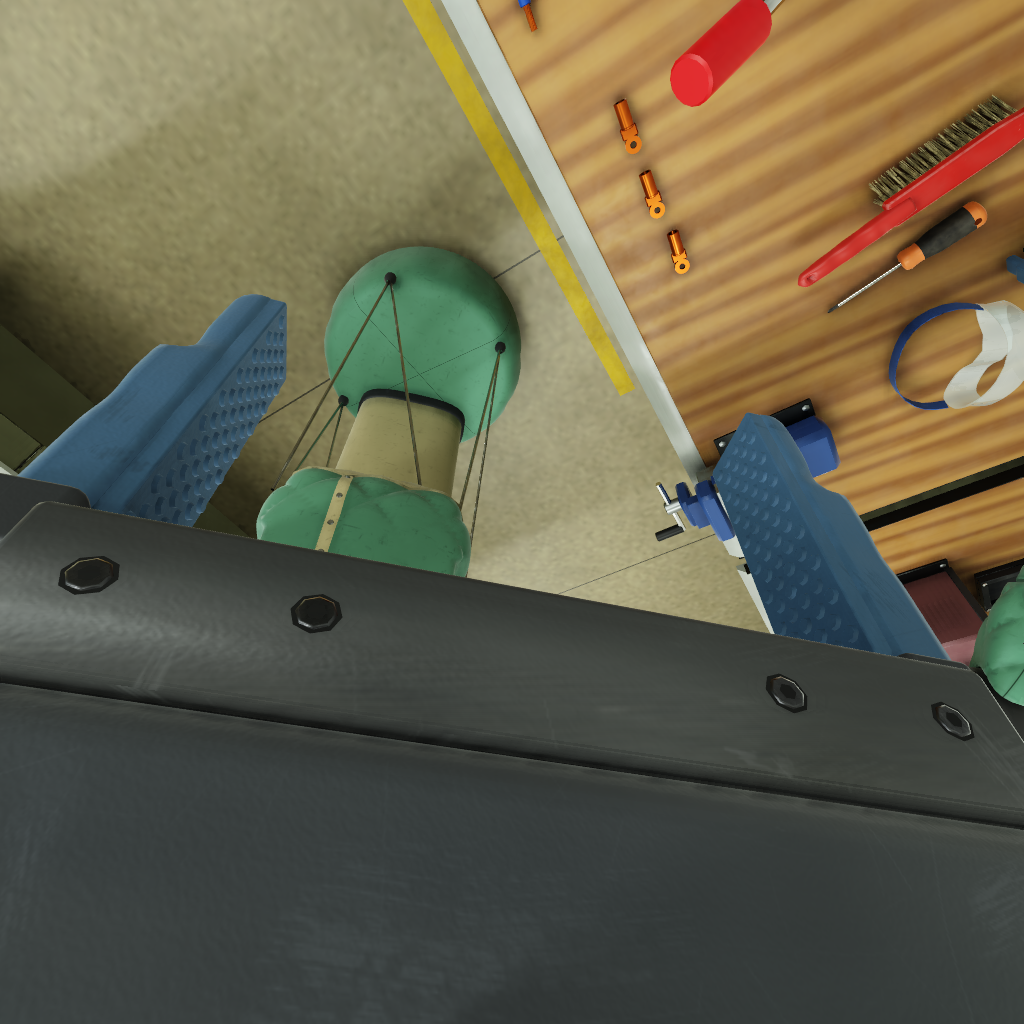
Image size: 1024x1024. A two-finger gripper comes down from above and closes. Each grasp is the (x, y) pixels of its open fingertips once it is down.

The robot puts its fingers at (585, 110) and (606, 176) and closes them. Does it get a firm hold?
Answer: No

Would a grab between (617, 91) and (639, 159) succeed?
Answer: Yes

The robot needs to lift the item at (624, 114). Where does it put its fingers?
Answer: [[604, 140], [648, 105]]

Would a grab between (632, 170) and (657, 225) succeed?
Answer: No

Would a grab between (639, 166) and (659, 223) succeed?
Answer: Yes

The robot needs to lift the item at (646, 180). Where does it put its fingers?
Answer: [[627, 204], [675, 181]]

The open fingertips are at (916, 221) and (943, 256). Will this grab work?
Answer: Yes

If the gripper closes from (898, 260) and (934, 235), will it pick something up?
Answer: No

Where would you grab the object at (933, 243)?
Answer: [[912, 224], [930, 263]]

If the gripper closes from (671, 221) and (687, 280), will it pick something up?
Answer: Yes

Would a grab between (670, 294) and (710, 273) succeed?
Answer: No

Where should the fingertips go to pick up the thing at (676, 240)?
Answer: [[656, 260], [697, 238]]

